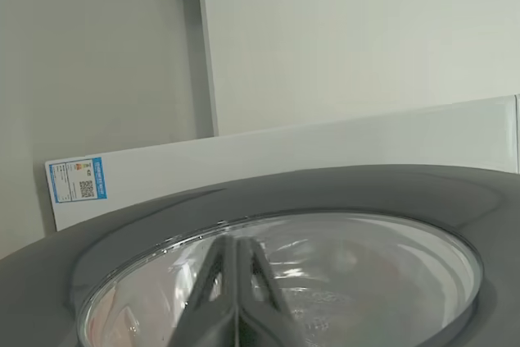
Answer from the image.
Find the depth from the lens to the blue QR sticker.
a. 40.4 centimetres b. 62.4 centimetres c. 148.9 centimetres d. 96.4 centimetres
b
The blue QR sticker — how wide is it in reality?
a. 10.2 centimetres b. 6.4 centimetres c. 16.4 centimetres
b
